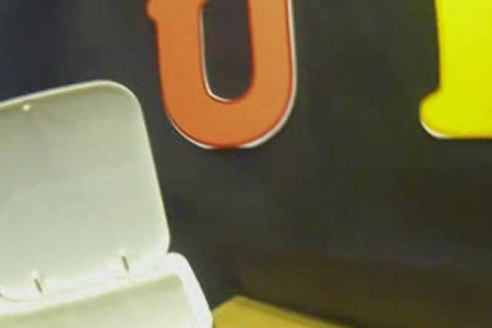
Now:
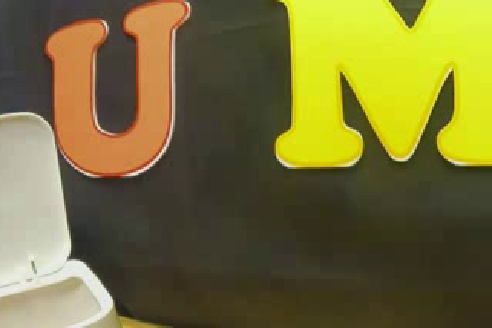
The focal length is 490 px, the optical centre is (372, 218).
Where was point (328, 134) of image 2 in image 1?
[487, 96]
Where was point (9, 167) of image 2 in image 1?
[90, 148]
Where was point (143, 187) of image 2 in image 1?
[263, 160]
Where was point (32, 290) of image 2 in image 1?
[125, 289]
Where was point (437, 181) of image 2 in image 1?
out of view
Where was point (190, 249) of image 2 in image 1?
[321, 231]
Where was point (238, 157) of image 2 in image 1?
[374, 125]
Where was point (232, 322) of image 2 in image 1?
[366, 313]
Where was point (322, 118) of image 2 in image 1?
[479, 77]
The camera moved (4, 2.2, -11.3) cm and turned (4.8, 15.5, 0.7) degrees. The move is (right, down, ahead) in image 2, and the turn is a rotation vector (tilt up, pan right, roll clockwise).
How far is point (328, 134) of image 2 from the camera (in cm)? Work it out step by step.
Match in image 1: (487, 96)
Lens distortion: too large to triangulate
Depth by eye ≈ 62.0 cm
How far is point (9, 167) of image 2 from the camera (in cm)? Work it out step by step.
Match in image 1: (90, 148)
Lens distortion: too large to triangulate
Depth by eye ≈ 42.1 cm
